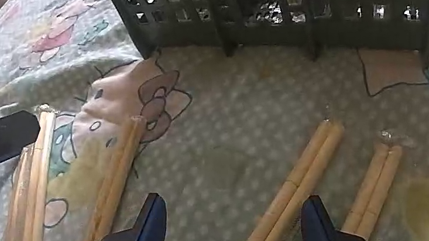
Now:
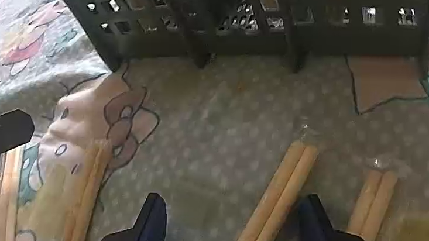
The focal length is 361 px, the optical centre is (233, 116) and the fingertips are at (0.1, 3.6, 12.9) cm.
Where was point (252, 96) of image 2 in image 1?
[276, 79]
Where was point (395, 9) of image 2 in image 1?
[401, 6]
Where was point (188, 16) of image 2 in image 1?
[220, 8]
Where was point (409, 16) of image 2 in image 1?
[413, 14]
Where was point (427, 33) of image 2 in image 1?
[428, 27]
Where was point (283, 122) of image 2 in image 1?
[304, 101]
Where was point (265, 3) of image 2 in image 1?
out of view
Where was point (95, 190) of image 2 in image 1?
[130, 160]
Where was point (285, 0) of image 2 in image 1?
out of view
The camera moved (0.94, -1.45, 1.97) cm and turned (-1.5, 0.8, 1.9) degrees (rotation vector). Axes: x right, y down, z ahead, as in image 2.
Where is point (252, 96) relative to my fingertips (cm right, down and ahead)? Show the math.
Match in image 1: (276, 79)
Lens distortion: small
Without the rotation = (276, 79) rotated by (1.5, -0.8, -1.9) degrees = (270, 68)
Disparity in y = 68 - 96 = -28 px
Pixels from centre = 68 - 116 = -48 px
Depth = (focal length * move down - pixels from centre * move ahead) / disparity = (361 * (-1.45) - (-48) * 1.97) / (-28) = (-523.45 - (-94.56)) / (-28) = -428.89 / (-28) = 15.3 cm
Right of the camera = (x - centre x) * depth / focal length = (252 - 233) * 15.3 / 361 = 0.8 cm
Down from the camera = (y - centre y) * depth / focal length = (96 - 116) * 15.3 / 361 = -0.8 cm
From the fingertips = (right, down, depth) - fingertips = (0.8, -0.8, 15.3) - (0.1, 3.6, 12.9) = (0.7, -4.4, 2.4) cm
Between the fingers? no
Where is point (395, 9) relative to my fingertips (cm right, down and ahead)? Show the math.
Match in image 1: (401, 6)
Lens distortion: too large to triangulate
Depth ≈ 12.3 cm
Right of the camera ≈ 6.1 cm
Down from the camera ≈ -4.1 cm
From the fingertips = (right, down, depth) - fingertips = (6.1, -4.1, 12.3) - (0.1, 3.6, 12.9) = (6.0, -7.7, -0.6) cm
Between the fingers? no
